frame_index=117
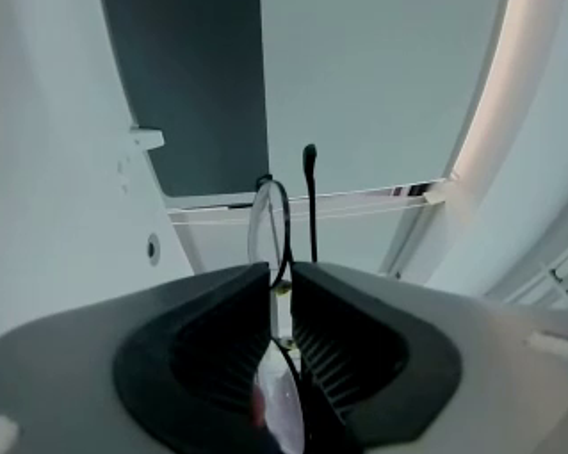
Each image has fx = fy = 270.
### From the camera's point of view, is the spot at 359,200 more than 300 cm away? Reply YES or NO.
NO

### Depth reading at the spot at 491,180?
Roughly 80.8 cm.

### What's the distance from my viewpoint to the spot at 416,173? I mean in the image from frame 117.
Roughly 92.0 cm.

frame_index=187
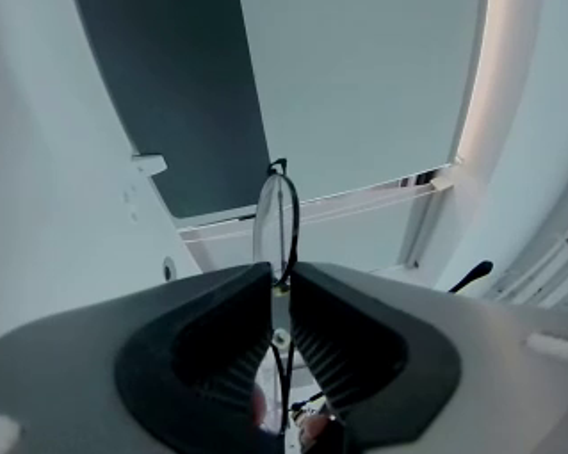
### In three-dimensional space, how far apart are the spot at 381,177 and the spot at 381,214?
About 30.4 cm.

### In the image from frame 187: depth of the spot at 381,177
The spot at 381,177 sits about 92.2 cm away.

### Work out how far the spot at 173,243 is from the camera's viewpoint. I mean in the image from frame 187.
Roughly 62.8 cm.

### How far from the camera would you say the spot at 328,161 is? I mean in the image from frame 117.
Roughly 82.0 cm.

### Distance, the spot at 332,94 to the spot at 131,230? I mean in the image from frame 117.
Somewhere around 56.7 cm.

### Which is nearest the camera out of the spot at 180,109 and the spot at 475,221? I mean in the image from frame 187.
The spot at 180,109.

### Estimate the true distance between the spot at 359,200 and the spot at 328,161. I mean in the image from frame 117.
About 40.1 cm, straight-line.

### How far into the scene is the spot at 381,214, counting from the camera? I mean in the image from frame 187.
About 118.6 cm from the camera.

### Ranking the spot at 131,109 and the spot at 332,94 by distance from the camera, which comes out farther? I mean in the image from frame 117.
The spot at 332,94, I'd say.

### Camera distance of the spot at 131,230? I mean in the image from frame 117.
46.2 cm, roughly.

